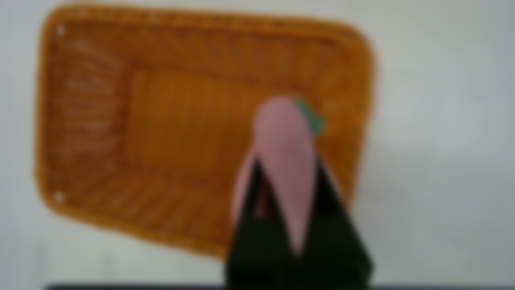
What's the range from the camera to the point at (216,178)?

28.4 cm

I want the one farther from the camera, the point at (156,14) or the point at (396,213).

the point at (396,213)

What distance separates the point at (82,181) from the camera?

25.5 cm

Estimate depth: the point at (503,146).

23.8 cm

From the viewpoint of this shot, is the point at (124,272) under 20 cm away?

no

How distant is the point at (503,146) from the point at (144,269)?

41.2 cm

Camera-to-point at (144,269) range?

32.8 cm

